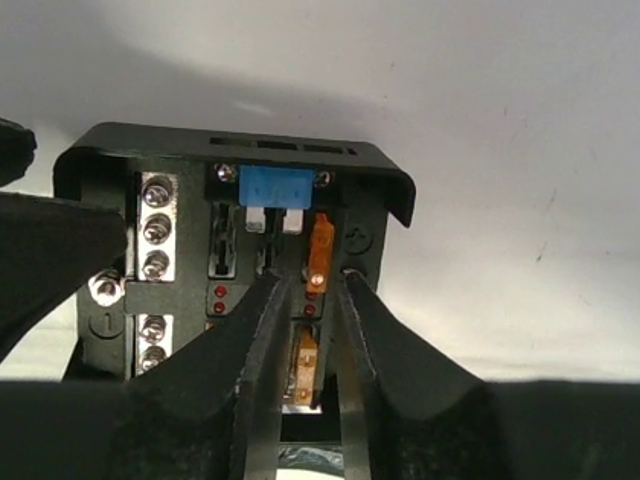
- From where this photo was taken, how far away is the spot at (569, 112)?
- 184 millimeters
- Which has the larger distance to the camera, the spot at (57, 393) or the spot at (221, 168)?
- The spot at (221, 168)
- Say which is more distant from the camera: the spot at (427, 253) or the spot at (233, 142).
- The spot at (427, 253)
- the depth at the spot at (546, 96)?
- 181 millimeters
